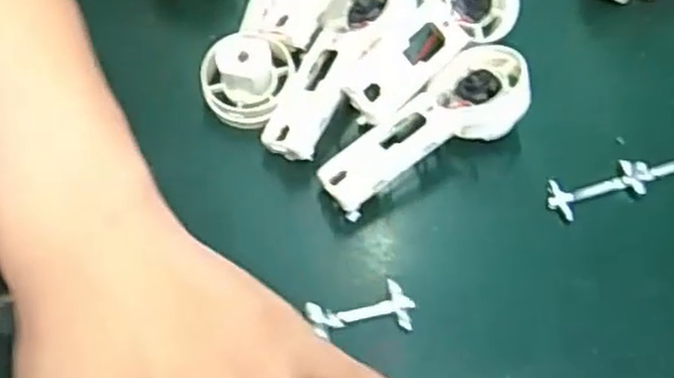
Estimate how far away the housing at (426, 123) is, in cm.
29.9
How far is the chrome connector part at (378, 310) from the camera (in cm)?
28.2
